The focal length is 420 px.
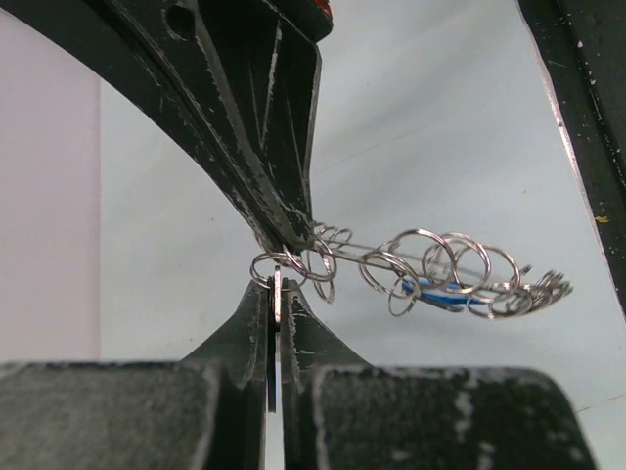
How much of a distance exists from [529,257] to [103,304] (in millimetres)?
650

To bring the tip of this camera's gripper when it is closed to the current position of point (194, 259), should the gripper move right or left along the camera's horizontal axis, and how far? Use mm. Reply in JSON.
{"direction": "left", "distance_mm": 151}

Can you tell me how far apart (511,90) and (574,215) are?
11.6cm

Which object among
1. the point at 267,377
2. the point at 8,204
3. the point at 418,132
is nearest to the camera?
the point at 267,377

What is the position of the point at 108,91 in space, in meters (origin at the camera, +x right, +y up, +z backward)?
(-0.407, 0.284, -0.803)

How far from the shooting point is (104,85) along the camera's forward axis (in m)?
0.82

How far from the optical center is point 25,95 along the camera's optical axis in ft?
2.30

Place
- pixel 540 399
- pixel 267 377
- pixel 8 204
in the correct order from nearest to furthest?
1. pixel 540 399
2. pixel 267 377
3. pixel 8 204

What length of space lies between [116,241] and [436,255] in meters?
0.55

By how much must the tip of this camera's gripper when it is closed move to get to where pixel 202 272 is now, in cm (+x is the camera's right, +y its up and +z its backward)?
(-13.5, -3.1, -40.6)

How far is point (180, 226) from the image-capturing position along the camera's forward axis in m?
0.60

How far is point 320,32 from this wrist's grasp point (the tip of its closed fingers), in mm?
98

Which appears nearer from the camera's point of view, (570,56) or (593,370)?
(593,370)

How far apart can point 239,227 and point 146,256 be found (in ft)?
0.68

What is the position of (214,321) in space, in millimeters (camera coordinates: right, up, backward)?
(-127, -111, -533)

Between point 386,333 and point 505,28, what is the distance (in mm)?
282

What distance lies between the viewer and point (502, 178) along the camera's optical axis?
351mm

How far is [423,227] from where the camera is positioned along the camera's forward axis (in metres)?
0.38

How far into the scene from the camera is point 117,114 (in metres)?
0.76

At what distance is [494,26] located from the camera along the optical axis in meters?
0.37

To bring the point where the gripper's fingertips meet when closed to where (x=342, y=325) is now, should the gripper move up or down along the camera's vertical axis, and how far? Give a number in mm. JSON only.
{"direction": "down", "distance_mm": 70}

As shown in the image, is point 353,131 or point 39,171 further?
point 39,171

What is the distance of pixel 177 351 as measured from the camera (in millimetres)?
555

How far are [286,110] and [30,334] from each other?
651 millimetres

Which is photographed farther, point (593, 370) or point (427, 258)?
point (427, 258)

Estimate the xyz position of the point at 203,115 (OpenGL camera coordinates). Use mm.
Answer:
(-33, 37, -126)

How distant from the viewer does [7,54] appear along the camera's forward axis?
0.69 meters
